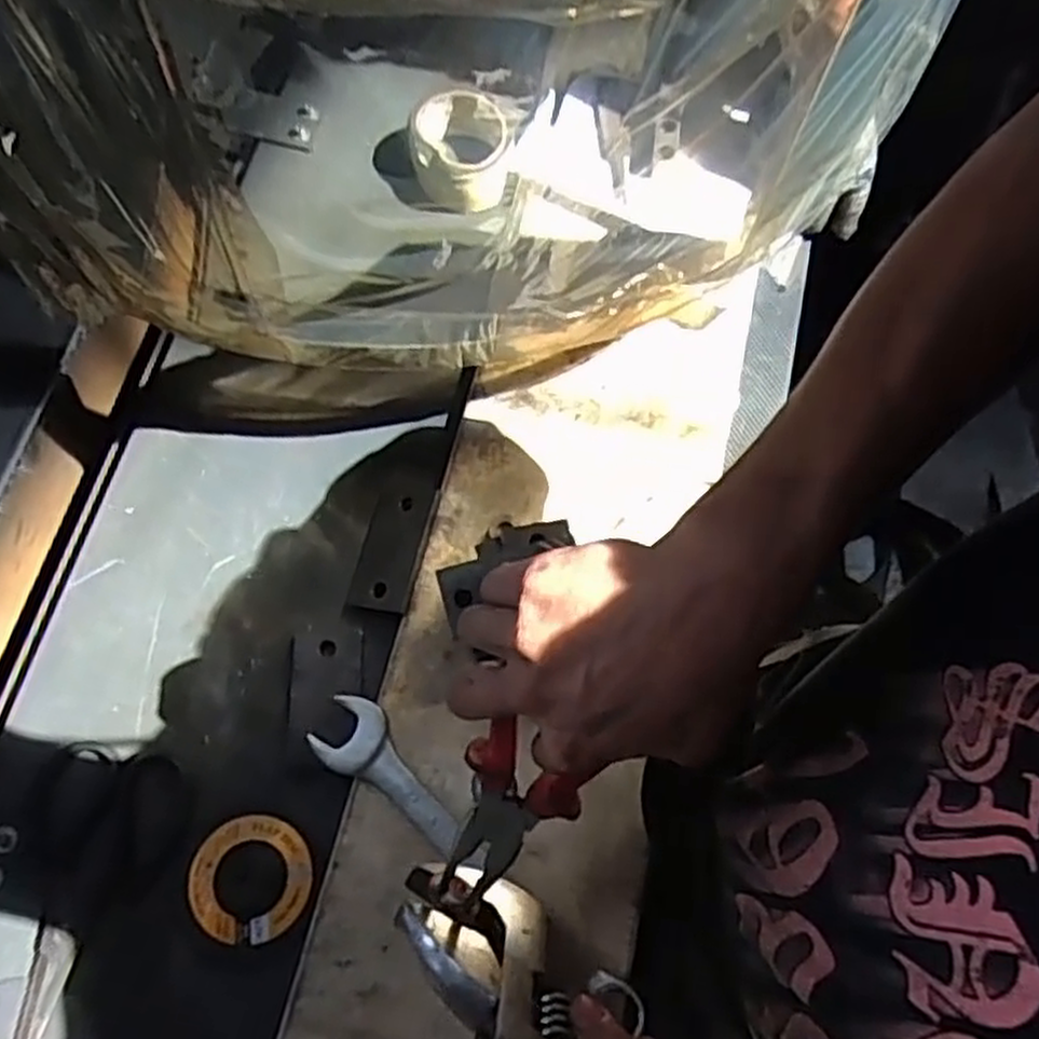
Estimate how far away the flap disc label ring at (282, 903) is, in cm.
57.9
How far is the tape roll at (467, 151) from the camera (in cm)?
74.3
